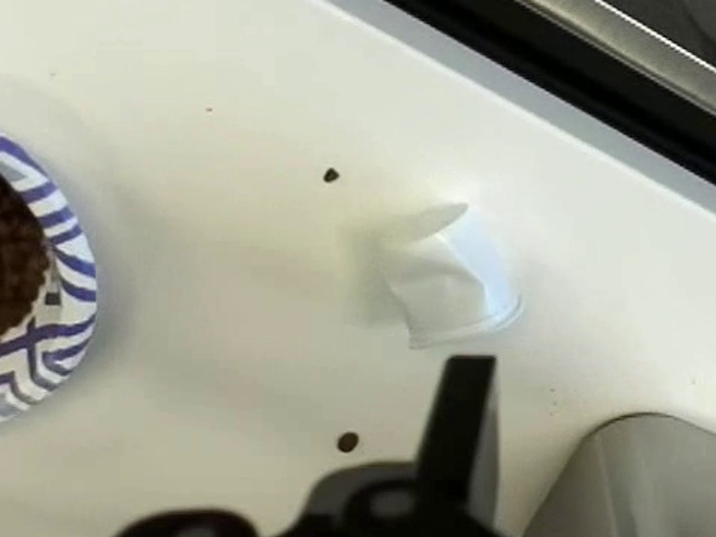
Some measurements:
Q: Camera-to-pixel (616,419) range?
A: Approximately 19.1 inches
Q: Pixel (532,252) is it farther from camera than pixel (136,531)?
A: Yes
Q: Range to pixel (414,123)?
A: Approximately 16.9 inches
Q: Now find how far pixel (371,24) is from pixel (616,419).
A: Approximately 8.1 inches
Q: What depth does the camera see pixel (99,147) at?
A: Approximately 17.5 inches
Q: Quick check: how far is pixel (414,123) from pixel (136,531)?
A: Approximately 12.9 inches
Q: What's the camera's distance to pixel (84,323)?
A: Approximately 17.3 inches
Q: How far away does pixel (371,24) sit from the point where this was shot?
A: Approximately 16.4 inches
